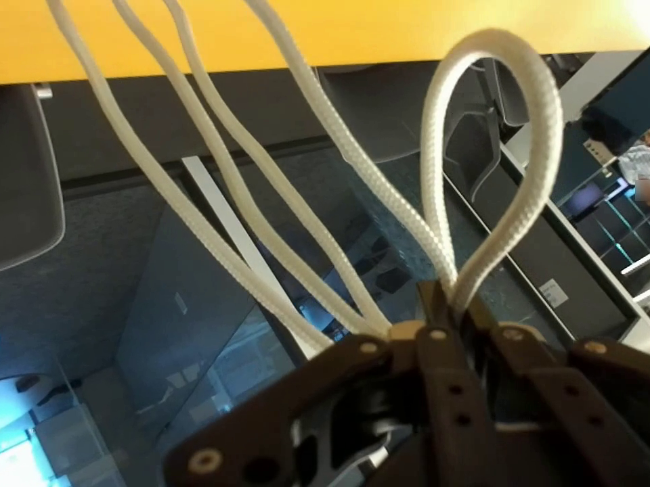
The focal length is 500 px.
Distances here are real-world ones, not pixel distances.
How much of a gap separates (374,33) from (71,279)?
2493mm

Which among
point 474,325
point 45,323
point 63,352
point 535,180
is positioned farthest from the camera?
point 63,352

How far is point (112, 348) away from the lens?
3979 mm

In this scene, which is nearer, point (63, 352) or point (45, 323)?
point (45, 323)

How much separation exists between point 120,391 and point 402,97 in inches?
150.71

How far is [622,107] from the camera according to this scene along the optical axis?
3765 mm

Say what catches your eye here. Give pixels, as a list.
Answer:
- rope [548, 128]

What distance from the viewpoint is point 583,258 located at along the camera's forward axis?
157.84 inches

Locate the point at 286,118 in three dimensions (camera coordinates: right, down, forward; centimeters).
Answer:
(-21.3, -69.7, 279.1)

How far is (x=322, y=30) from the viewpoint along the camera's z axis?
0.968 m

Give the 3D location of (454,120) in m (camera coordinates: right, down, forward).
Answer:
(0.512, -0.486, 1.932)

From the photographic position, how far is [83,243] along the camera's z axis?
2.713 m

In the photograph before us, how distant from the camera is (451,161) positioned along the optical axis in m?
2.249

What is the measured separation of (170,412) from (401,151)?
10.840 feet

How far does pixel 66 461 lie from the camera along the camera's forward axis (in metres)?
3.974

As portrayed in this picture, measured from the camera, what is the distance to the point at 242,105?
2.489 metres

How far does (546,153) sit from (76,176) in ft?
8.185

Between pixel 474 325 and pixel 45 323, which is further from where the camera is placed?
pixel 45 323
